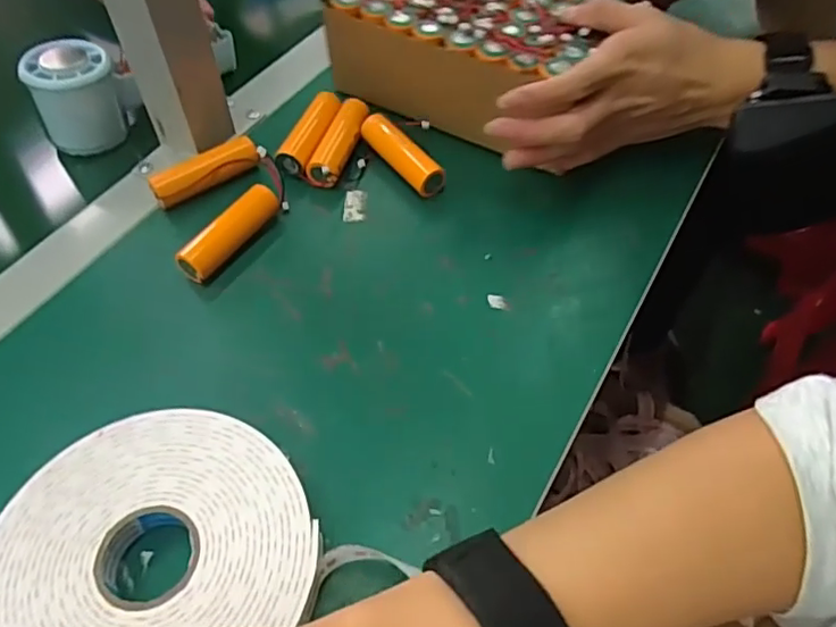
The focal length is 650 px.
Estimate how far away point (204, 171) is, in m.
0.421
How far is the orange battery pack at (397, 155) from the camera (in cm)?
44.4
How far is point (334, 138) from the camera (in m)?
0.438
